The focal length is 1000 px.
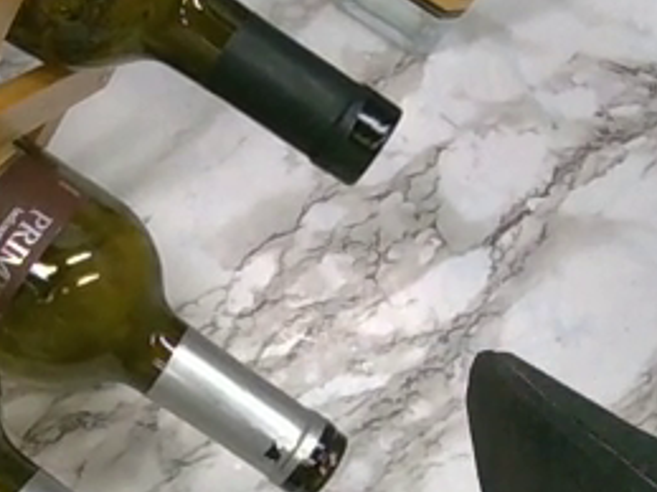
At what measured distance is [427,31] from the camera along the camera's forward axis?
0.484 meters

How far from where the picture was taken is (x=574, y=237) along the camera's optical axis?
1.646 ft

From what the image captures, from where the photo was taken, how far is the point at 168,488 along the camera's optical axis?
0.412 m

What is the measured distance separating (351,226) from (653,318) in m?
0.155

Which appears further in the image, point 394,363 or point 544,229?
point 544,229

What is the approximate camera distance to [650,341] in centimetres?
49.6

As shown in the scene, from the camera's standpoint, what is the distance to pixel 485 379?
5.75 inches

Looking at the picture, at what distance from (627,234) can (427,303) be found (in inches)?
4.51

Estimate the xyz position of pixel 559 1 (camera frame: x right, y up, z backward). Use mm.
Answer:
(121, 130, -543)

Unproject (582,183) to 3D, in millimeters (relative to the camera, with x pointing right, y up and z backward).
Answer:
(125, 31, -512)

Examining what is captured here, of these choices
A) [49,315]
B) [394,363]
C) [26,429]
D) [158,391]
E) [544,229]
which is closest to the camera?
[49,315]

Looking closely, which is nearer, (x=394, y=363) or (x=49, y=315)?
(x=49, y=315)

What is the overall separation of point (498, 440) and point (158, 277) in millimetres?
220

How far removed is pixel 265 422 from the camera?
0.337 metres

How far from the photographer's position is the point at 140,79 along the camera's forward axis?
46.3 cm

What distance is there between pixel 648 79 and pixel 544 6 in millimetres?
67

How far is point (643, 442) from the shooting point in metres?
0.107

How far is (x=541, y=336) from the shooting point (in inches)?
18.93

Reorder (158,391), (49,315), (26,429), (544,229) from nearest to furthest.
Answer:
(49,315)
(158,391)
(26,429)
(544,229)

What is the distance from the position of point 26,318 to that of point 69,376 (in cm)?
2.9

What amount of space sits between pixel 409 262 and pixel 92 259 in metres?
0.191

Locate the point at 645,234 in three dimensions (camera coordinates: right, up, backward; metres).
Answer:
(0.156, 0.006, -0.513)

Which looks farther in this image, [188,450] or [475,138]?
[475,138]
